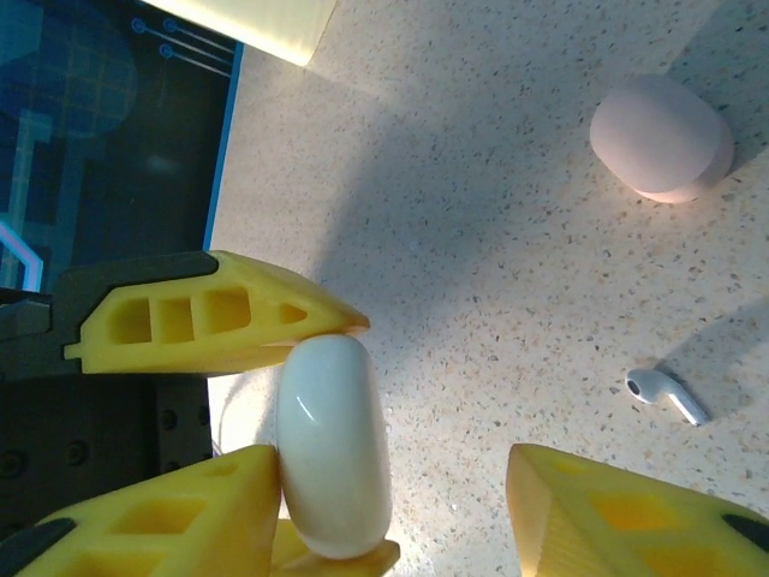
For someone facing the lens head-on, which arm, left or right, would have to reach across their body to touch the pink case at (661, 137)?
Right.
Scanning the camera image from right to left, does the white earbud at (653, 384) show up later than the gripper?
No.
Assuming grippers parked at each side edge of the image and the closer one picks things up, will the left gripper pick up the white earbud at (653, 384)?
No.
